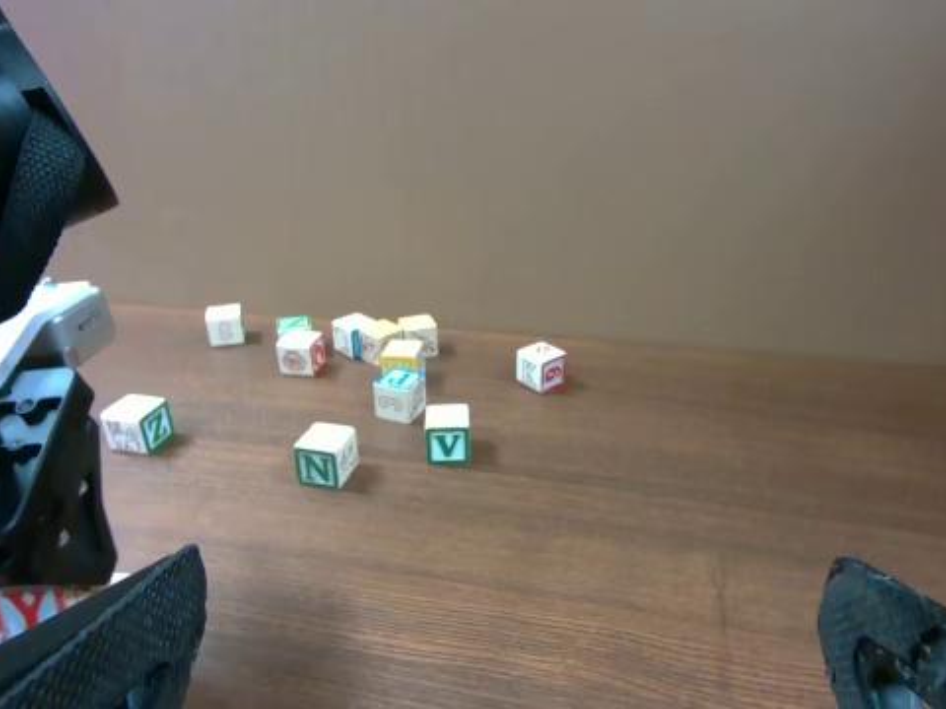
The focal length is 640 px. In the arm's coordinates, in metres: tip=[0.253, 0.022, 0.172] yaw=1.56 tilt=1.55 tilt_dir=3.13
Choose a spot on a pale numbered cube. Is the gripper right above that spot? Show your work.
Pale numbered cube: at (540, 357)
Spot straight below the gripper: below the image
Offset right in the image ≈ 0.023 m
Offset up in the image ≈ 0.407 m
Image right, in the arm's axes = (cos(yaw), sin(yaw)) = (cos(1.56), sin(1.56)) = (0.011, 1.000)
Image up, in the arm's axes = (-sin(yaw), cos(yaw)) = (-1.000, 0.011)
Move = offset right × image right + offset up × image up = 0.023 × (0.011, 1.000) + 0.407 × (-1.000, 0.011) = (-0.407, 0.027) m
Target = tip + move = (0.253, 0.022) + (-0.407, 0.027) = (-0.154, 0.049) m
Length of the move = √((-0.407)² + 0.027²) = 0.408 m
Lined up (within 0.02 m)? 0.408 ≥ 0.02, so no
